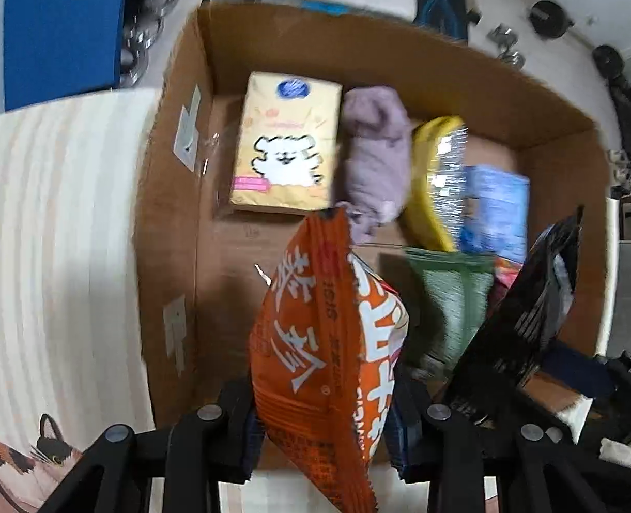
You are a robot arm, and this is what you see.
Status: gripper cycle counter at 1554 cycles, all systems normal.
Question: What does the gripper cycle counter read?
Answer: The gripper cycle counter reads 1554 cycles.

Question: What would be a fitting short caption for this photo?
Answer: Packing assorted items in a carton

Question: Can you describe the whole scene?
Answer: An open cardboard box sits on a striped cloth, holding various packets and a rolled purple cloth. Black gripper parts reach in from the bottom edge, around a shiny orange packet with white writing. Some dark and metallic equipment is visible around the edges.

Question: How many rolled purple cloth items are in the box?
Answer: There is one rolled purple cloth item.

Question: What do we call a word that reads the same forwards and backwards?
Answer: A palindrome

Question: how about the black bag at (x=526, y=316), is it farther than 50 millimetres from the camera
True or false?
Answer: True

